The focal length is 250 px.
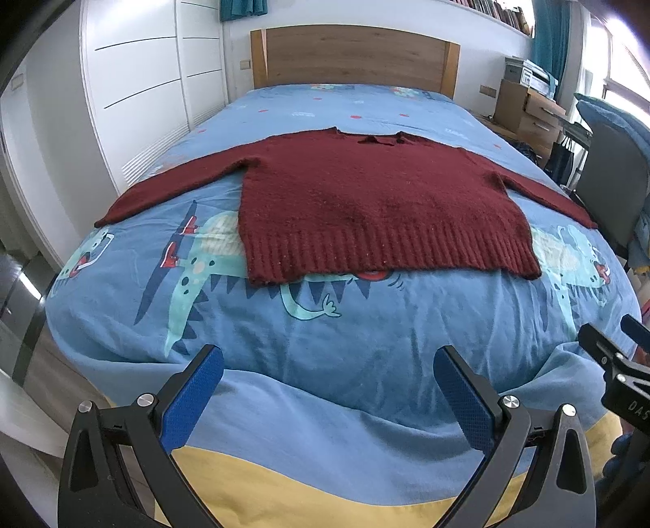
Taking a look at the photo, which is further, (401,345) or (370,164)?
(370,164)

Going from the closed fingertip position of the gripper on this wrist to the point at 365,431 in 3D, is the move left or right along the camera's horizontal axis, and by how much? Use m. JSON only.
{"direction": "right", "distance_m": 0.036}

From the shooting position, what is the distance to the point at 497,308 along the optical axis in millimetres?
233

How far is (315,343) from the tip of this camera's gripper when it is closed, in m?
0.101

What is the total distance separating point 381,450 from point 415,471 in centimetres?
4.0

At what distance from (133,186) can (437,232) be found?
642 mm

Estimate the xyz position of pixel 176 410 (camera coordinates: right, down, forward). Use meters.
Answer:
(-0.051, 0.047, 0.065)

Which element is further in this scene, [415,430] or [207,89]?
[207,89]

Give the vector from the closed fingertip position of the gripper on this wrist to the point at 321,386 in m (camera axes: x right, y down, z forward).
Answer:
(-0.004, 0.068, 0.084)

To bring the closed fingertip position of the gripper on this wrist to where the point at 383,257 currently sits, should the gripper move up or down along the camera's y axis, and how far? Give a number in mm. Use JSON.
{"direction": "up", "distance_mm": 52}

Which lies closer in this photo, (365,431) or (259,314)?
(365,431)

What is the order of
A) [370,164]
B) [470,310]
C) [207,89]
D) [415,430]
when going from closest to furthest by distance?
[415,430]
[470,310]
[370,164]
[207,89]

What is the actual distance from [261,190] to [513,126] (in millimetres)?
2096

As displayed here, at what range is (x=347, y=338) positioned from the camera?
9.01 inches

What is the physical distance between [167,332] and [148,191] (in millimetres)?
365

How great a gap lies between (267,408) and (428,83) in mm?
2071

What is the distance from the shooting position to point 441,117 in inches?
34.74

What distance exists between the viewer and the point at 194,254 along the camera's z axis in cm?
29.6

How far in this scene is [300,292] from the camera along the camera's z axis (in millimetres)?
256

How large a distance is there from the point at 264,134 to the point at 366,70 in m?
1.387

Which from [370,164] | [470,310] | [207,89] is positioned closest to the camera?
[470,310]

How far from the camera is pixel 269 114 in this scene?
2.519ft

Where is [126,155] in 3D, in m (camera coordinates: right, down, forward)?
(-0.931, -0.548, 0.796)

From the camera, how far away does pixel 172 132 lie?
1.104m

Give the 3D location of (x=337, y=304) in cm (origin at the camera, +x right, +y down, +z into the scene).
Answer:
(1.1, 3.1, 24.8)

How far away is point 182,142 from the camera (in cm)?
63.8

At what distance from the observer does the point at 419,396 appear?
0.680ft
